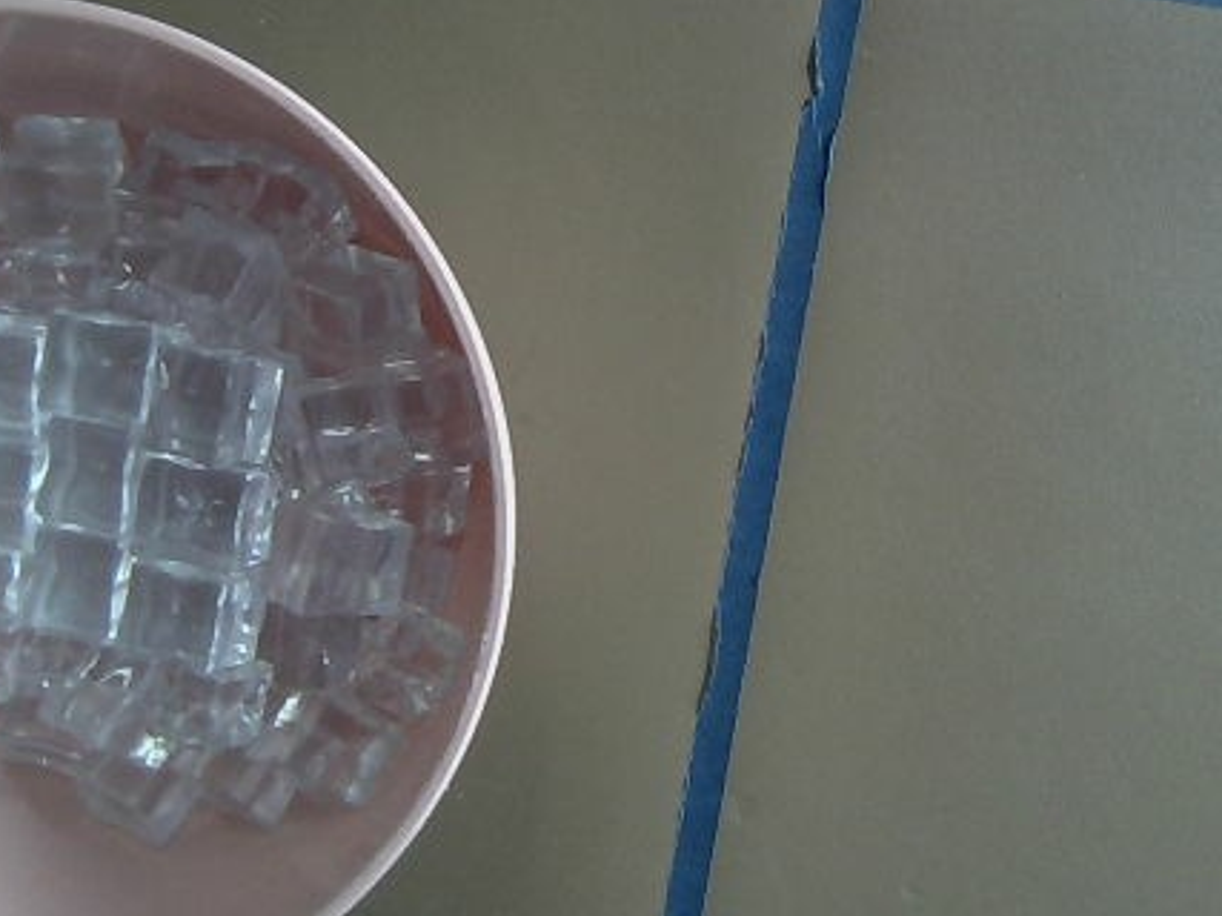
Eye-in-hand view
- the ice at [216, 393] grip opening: 0.03 m
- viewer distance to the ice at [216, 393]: 0.29 m
